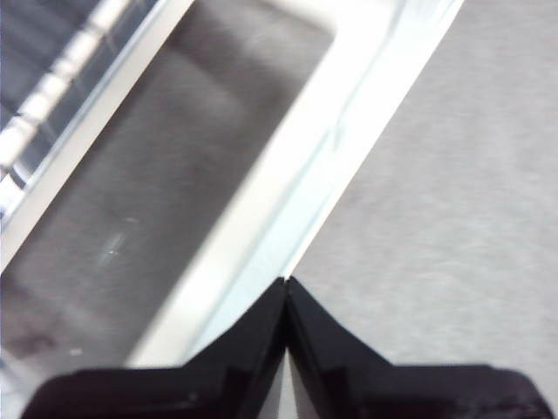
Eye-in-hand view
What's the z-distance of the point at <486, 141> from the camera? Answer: 25.4 centimeters.
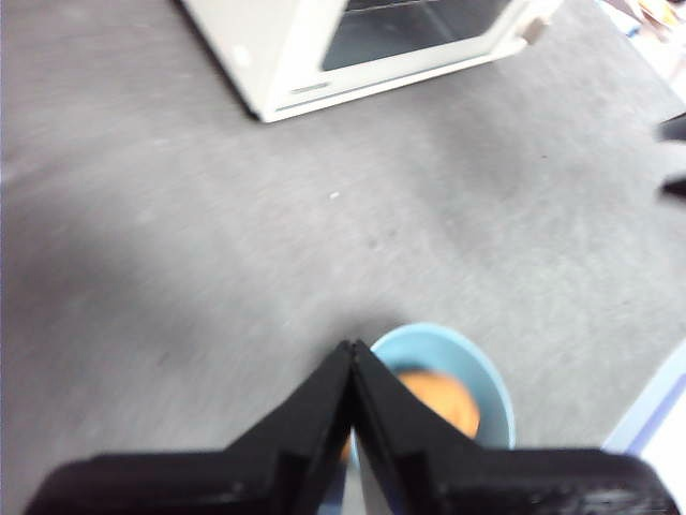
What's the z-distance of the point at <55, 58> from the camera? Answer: 39.8 centimeters.
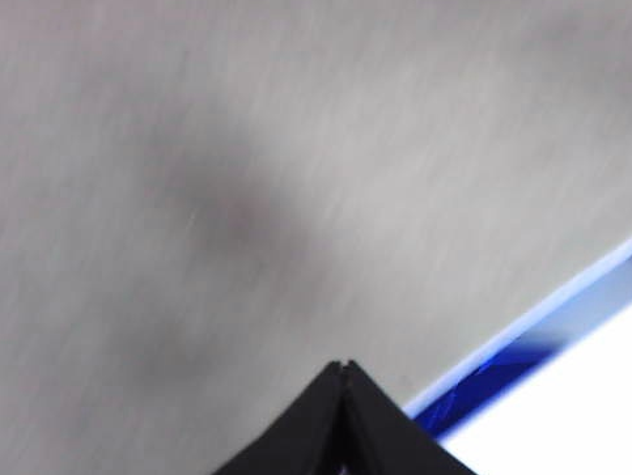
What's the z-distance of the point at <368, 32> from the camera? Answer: 40.9 centimeters.
